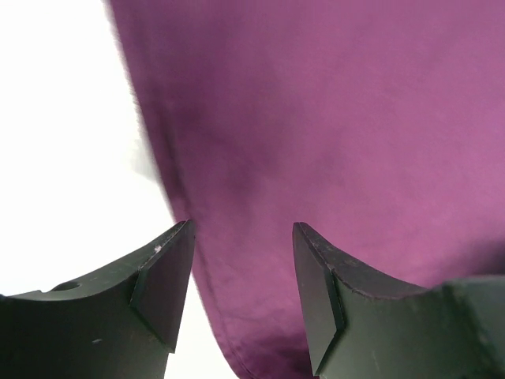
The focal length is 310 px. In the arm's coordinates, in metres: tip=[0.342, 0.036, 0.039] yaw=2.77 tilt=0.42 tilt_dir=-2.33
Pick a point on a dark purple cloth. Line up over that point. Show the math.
Dark purple cloth: at (348, 118)
Where the gripper would land: (236, 199)
Error right in the picture ≈ 0.060 m
Error up in the picture ≈ 0.044 m
Picture right, in the arm's axes = (cos(yaw), sin(yaw)) = (cos(2.77), sin(2.77)) = (-0.932, 0.363)
Picture up, in the arm's axes = (-sin(yaw), cos(yaw)) = (-0.363, -0.932)
Move = error right × picture right + error up × picture up = 0.060 × (-0.932, 0.363) + 0.044 × (-0.363, -0.932) = (-0.072, -0.019) m
Goal = tip + move = (0.342, 0.036) + (-0.072, -0.019) = (0.270, 0.017) m
Distance to move = √((-0.072)² + (-0.019)²) = 0.074 m
Lined up already (within 0.02 m)? 0.074 ≥ 0.02, so no
